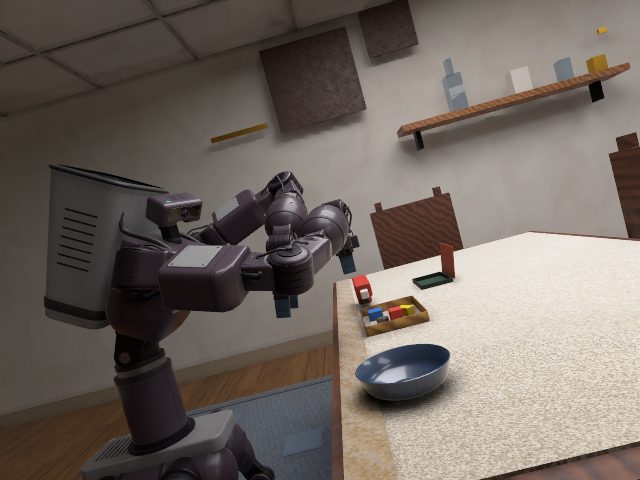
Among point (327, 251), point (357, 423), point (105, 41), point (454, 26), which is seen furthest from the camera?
point (454, 26)

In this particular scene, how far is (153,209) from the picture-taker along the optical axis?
1.182 metres

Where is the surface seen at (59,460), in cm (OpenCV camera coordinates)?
(-175.3, 148.4, 292.1)

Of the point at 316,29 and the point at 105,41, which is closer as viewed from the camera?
the point at 105,41

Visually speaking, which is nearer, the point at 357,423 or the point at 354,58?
the point at 357,423

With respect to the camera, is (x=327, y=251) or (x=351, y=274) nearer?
(x=327, y=251)

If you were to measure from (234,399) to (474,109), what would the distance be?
2838mm

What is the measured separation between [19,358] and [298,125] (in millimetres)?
3333

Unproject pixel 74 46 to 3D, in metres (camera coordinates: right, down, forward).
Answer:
(-1.727, -1.361, 3.054)

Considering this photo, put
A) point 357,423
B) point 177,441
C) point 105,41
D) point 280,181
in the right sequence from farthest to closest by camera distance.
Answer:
point 105,41, point 280,181, point 177,441, point 357,423

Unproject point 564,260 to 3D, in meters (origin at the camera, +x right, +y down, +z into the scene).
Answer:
(0.823, 0.069, 1.462)

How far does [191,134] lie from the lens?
3.848 m

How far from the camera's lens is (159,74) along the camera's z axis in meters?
3.828

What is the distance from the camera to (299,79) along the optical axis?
3644mm

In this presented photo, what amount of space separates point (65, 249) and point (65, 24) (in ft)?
7.873

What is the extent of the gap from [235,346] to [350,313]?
2674mm

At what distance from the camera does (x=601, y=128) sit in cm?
373.5

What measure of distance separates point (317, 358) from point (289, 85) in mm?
2294

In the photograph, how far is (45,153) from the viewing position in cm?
389.9

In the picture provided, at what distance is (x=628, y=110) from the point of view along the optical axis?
371.9 centimetres

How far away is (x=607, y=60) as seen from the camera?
3.702 meters

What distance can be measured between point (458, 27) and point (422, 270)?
2716 mm

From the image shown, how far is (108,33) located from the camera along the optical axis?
3.014 metres
